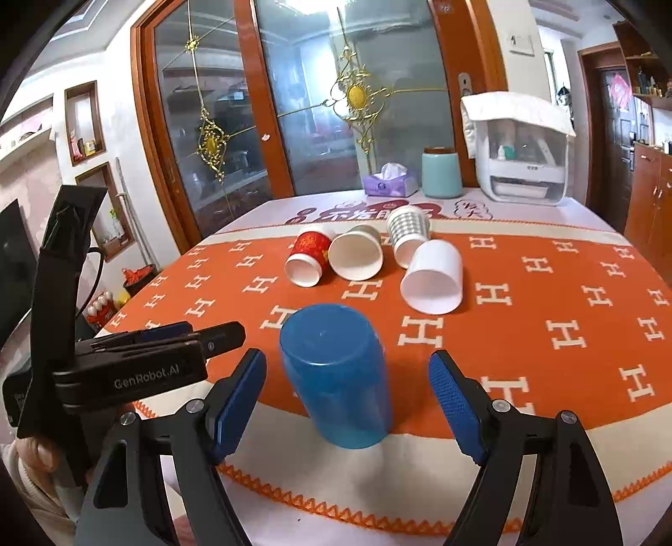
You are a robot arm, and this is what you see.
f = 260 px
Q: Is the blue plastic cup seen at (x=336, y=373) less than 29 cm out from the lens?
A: Yes
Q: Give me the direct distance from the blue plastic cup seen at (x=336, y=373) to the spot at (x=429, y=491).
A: About 12.0 cm.
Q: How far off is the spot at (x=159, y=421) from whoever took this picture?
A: Approximately 6.3 cm.
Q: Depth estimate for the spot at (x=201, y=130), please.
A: Looks like 90.6 cm.
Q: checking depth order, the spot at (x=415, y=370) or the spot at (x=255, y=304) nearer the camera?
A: Should be the spot at (x=415, y=370).
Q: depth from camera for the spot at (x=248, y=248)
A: About 56.9 cm.
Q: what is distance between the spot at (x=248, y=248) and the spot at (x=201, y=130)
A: Straight line: 86.9 cm.
